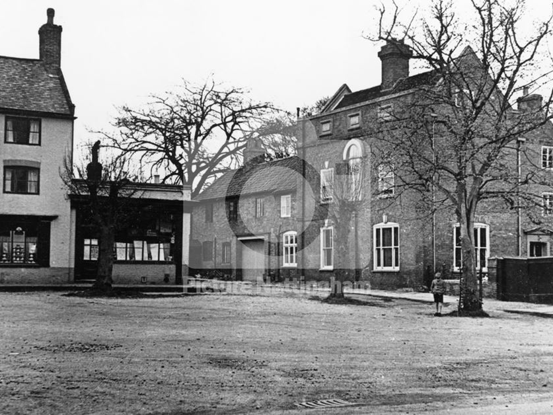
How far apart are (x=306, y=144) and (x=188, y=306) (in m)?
17.9

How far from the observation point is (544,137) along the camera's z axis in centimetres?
3431

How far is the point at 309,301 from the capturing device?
1006 inches

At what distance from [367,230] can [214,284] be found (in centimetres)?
878

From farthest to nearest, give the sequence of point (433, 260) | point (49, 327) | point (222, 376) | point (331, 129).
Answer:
point (331, 129)
point (433, 260)
point (49, 327)
point (222, 376)

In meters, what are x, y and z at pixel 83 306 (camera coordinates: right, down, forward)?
(-5.85, 3.01, 21.30)

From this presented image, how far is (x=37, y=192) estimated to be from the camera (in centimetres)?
3247

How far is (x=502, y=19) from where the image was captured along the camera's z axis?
68.5 ft

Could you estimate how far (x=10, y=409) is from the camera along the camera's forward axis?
7.56 meters

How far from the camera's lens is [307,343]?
13.7 metres

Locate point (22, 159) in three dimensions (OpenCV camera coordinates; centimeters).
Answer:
(-1158, -219, 3207)

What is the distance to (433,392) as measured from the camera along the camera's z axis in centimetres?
905

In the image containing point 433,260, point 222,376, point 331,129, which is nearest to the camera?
point 222,376

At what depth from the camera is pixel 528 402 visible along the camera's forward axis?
8.36m

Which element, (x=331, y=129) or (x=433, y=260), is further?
(x=331, y=129)

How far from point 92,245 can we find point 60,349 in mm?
22244

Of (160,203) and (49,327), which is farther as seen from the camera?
(160,203)

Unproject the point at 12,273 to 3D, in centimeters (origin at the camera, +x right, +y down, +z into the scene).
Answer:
(-1181, 297, 3140)

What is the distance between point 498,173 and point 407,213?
14.5 ft

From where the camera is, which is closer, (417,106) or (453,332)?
(453,332)

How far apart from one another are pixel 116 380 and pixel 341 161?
2708 cm

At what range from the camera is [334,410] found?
7711 mm

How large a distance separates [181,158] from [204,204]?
7.95 metres
